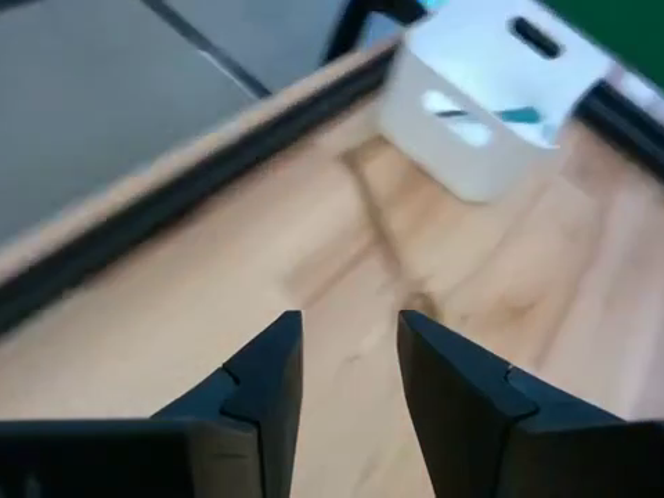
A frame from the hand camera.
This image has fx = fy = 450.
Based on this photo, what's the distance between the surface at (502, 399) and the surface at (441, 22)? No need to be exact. The distance is about 37 centimetres.
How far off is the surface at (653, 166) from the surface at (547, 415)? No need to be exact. Close to 56 centimetres.
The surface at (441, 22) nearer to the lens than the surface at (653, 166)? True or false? True.
